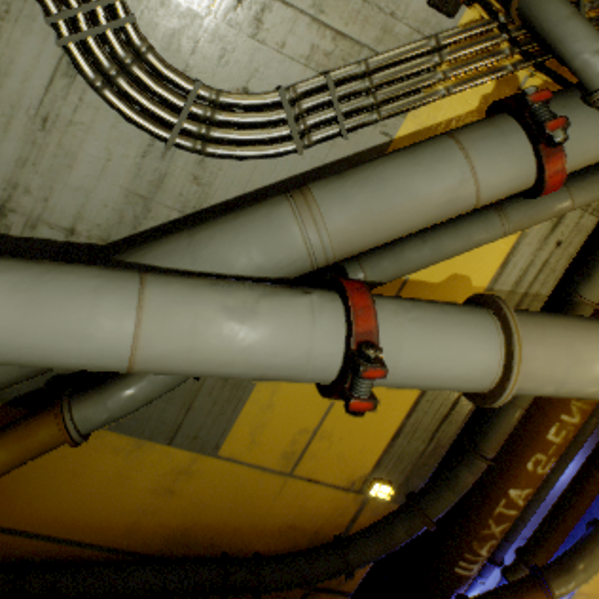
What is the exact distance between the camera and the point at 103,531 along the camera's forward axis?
5.07 metres

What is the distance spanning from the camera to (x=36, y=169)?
3.55 m

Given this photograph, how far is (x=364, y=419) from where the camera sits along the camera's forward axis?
514 centimetres

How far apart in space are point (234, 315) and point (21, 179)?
1.66 m

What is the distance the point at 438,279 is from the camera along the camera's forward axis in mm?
4623

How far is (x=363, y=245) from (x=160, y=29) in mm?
1727

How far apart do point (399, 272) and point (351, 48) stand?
1.48 m

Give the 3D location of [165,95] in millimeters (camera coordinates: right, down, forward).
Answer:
(-792, -1207, 3413)

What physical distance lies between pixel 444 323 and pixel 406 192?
745 millimetres

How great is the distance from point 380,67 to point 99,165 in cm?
185

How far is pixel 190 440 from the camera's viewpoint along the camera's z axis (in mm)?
4831

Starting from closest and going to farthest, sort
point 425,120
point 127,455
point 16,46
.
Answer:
point 16,46 < point 425,120 < point 127,455

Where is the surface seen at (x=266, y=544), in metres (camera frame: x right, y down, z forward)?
(-0.28, 1.98, 5.56)

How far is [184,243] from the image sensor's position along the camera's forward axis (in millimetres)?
3371

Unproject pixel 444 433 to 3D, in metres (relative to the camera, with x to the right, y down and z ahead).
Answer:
(1.21, 1.06, 5.41)

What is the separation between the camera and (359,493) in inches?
217

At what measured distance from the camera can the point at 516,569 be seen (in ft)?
22.2

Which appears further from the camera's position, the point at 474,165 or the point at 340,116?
the point at 340,116

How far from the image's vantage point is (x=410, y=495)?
552 cm

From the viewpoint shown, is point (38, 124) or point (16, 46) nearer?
point (16, 46)

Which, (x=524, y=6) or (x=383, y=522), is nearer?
(x=524, y=6)

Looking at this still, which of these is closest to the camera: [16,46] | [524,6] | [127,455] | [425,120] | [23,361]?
[23,361]

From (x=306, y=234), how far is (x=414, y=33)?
1.52 metres
